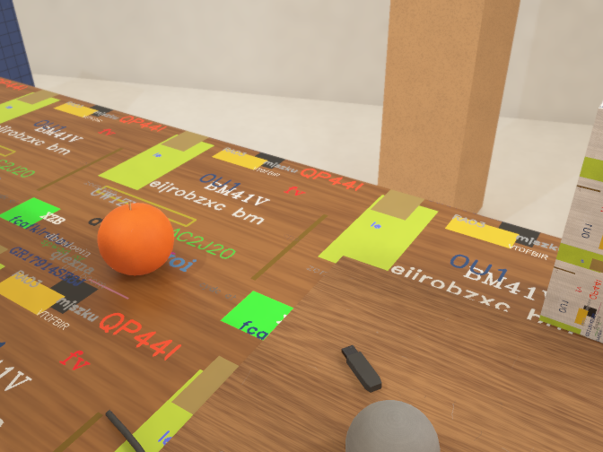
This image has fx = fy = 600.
1. What is the true 3D distance from the surface at 576,448 to the surface at 426,358?
(1) 9.6 cm (2) 19.7 cm (3) 13.8 cm
(3)
2. What is the true 3D distance from the plug at 362,369 to the surface at 238,395?
(1) 7.2 cm (2) 11.0 cm (3) 16.7 cm
(2)
3. What is the true 3D distance from the surface at 183,153 to the surface at 520,268?
(1) 27.5 cm (2) 8.0 cm (3) 14.8 cm (4) 51.1 cm
(4)
4. What is the true 3D distance from the surface at 572,162 to the surface at 358,435?
(1) 253.2 cm (2) 518.1 cm (3) 1060.2 cm (4) 2169.4 cm
(1)
5. Which is the more faraway one, the plug at 362,369 or the surface at 358,435?
(1) the plug at 362,369 (2) the surface at 358,435
(1)
